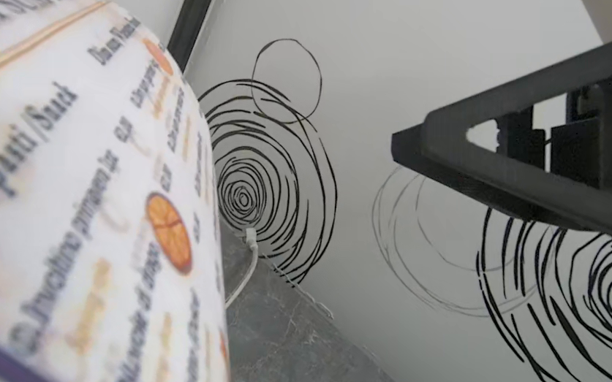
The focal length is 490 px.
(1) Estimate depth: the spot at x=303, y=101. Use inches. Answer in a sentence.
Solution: I'd say 28.0 inches.
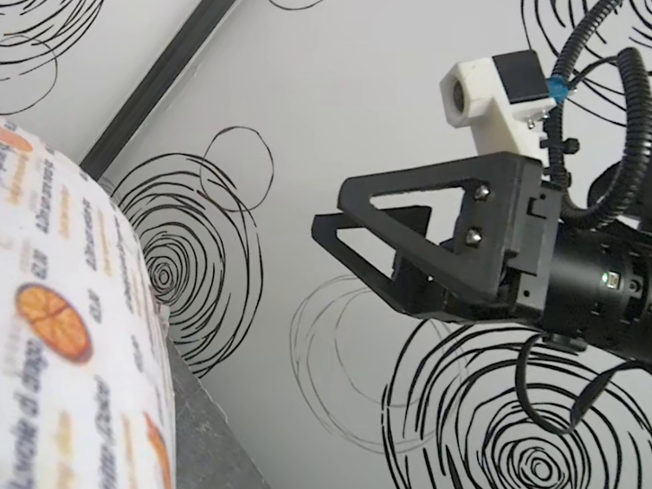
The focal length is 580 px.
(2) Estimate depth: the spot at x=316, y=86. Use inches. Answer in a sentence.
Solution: I'd say 31.2 inches.
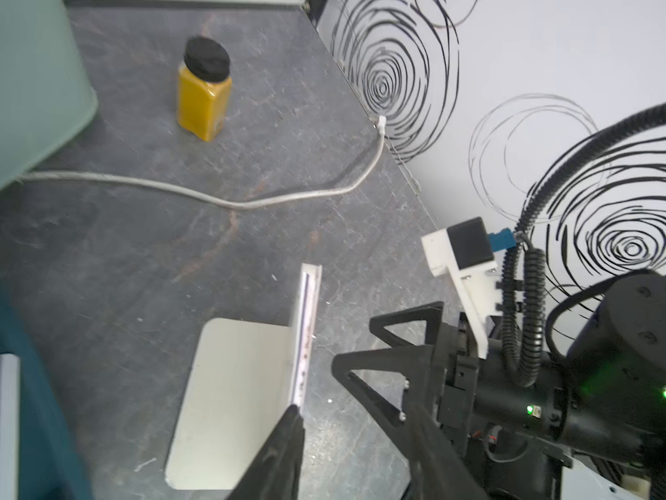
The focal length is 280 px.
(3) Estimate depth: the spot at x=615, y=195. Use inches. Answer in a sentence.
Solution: I'd say 15.0 inches.
